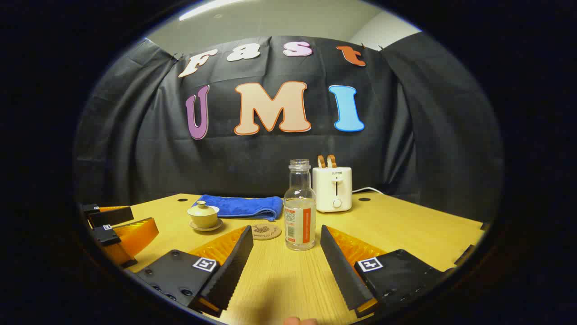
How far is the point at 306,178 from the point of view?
27.8 cm

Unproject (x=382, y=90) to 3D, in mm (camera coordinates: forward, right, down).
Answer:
(655, 600, -551)

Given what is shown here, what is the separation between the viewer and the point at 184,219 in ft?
1.268

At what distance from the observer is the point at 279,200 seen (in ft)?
1.949

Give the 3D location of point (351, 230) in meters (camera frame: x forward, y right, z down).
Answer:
(0.341, 0.176, 0.205)

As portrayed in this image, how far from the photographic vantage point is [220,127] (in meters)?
0.708

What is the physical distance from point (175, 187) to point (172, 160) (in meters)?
0.206

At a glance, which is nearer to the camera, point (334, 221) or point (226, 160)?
point (334, 221)

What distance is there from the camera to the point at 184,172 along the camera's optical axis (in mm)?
728

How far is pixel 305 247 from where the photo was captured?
10.54 inches

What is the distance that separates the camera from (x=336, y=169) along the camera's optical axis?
476 millimetres

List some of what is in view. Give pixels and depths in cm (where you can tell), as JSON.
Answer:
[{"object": "bottle", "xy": [300, 212], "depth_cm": 25.7}, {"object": "white toaster", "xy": [332, 188], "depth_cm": 48.1}, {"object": "wooden table", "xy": [405, 225]}, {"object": "coaster", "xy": [266, 231], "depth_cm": 36.7}]

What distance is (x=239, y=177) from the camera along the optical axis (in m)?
0.747

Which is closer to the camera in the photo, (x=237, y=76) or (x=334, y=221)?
(x=334, y=221)

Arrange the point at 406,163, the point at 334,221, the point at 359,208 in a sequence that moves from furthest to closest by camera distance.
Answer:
1. the point at 406,163
2. the point at 359,208
3. the point at 334,221

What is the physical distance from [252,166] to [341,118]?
561 millimetres

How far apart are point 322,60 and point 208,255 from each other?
1088mm

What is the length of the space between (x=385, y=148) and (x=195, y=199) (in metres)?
1.123
